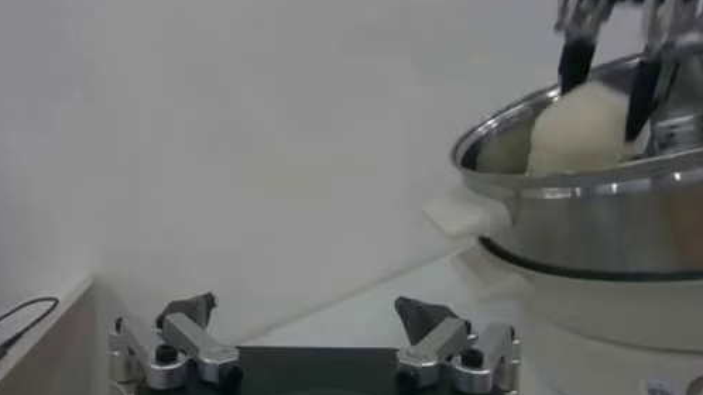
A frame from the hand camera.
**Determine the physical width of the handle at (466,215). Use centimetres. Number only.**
4.9

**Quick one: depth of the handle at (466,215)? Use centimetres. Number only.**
35.7

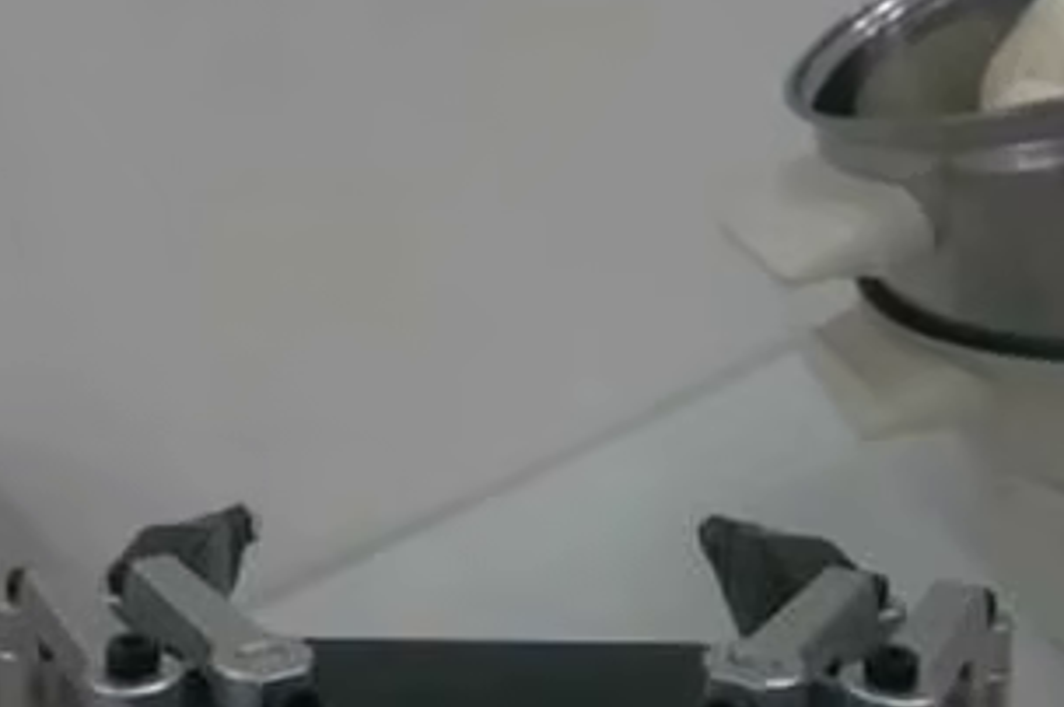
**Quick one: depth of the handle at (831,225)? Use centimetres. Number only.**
36.4

